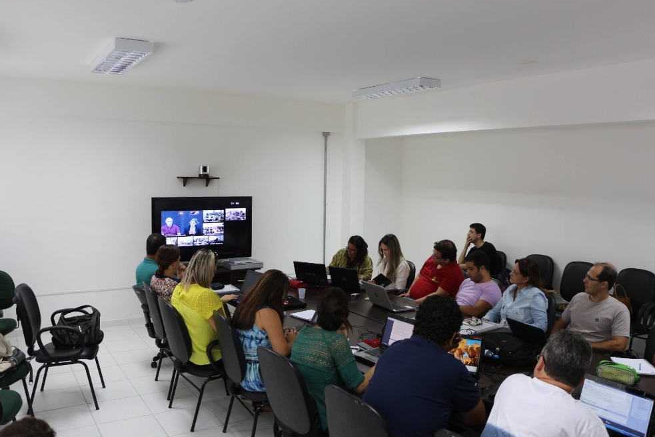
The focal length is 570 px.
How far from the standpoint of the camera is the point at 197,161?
7.41 meters

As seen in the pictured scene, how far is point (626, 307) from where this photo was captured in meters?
4.10

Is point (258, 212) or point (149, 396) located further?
point (258, 212)

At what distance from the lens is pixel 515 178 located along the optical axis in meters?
7.09

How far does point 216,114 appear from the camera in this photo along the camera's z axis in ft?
24.3

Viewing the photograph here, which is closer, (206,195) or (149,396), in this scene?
(149,396)

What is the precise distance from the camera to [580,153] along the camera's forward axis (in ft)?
20.9

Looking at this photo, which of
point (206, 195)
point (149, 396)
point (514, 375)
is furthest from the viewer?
point (206, 195)

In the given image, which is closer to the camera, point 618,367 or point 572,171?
point 618,367

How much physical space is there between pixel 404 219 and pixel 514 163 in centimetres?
217

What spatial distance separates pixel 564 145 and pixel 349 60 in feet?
9.88

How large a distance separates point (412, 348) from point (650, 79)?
11.9 feet

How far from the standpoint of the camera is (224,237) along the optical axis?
744 cm

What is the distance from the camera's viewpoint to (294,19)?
372cm

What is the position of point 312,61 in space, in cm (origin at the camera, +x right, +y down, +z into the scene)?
(-14, -140, 505)

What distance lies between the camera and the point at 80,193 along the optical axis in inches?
265

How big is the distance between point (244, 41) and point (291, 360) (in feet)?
8.30

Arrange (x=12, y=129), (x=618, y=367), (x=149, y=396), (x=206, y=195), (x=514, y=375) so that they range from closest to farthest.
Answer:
(x=514, y=375) → (x=618, y=367) → (x=149, y=396) → (x=12, y=129) → (x=206, y=195)

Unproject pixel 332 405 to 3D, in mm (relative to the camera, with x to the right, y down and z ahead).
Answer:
(25, 870, 2646)

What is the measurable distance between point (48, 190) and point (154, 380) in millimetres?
2791

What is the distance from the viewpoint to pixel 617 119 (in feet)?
16.7

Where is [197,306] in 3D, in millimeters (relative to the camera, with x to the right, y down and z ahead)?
(-944, 639, 4119)

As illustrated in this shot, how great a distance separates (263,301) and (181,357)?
96 centimetres
